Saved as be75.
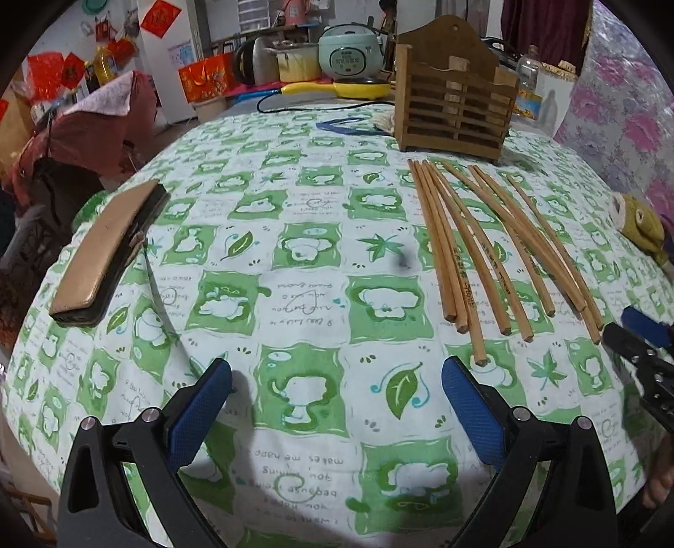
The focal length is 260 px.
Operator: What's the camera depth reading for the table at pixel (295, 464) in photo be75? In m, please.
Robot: ~0.087 m
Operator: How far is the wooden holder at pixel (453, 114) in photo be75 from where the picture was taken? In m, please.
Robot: ~0.235 m
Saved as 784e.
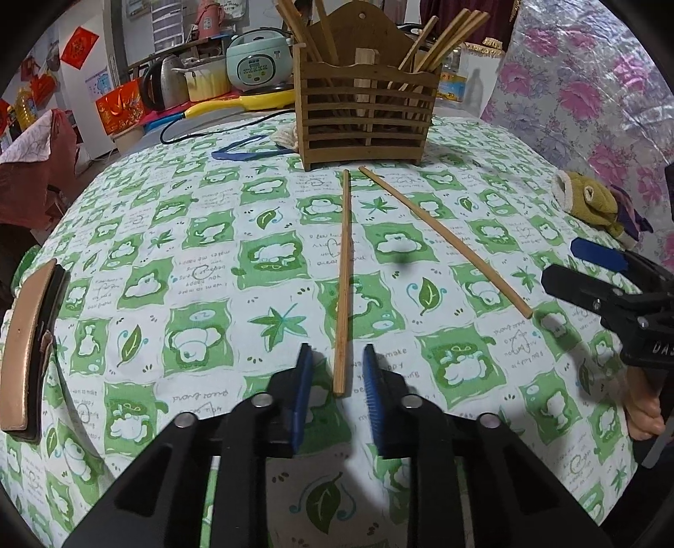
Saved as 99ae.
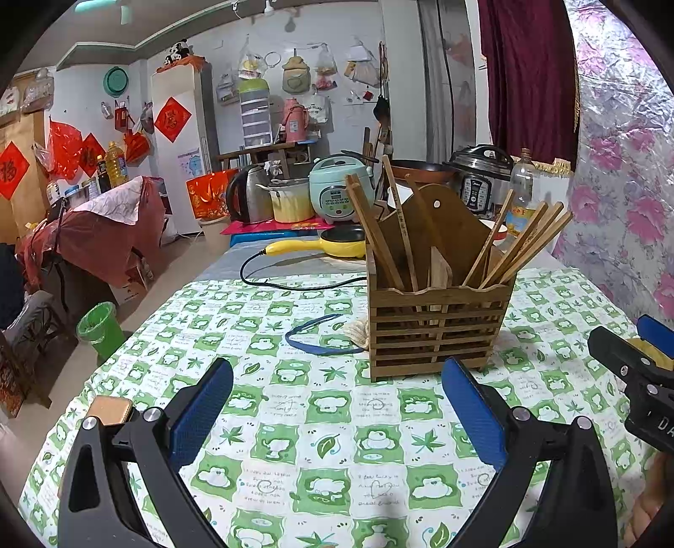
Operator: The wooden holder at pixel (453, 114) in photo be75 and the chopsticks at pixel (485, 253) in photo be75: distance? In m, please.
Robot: ~0.194 m
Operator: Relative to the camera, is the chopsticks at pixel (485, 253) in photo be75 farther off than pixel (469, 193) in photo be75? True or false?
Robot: false
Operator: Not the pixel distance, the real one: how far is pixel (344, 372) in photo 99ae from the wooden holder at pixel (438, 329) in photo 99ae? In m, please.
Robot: ~0.119 m
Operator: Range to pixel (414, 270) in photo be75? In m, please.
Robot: ~0.159 m
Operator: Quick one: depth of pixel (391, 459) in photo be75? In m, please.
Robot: ~0.089 m
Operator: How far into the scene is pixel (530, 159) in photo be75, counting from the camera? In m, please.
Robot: ~0.299 m
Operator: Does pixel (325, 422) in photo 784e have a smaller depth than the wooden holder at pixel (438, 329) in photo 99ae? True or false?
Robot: true
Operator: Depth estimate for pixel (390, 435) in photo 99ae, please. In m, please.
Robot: ~0.211 m
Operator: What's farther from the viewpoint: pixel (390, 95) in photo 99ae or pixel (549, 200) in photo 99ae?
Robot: pixel (390, 95) in photo 99ae
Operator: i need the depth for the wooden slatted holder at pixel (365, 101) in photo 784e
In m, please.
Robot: ~0.209 m
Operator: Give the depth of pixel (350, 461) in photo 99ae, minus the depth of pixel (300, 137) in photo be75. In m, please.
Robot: -0.114 m
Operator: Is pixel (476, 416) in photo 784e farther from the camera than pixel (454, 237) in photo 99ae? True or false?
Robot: false
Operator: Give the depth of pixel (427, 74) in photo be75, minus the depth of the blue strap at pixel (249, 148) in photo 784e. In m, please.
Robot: -0.092 m
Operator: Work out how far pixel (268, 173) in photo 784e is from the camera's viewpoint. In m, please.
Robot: ~0.244 m
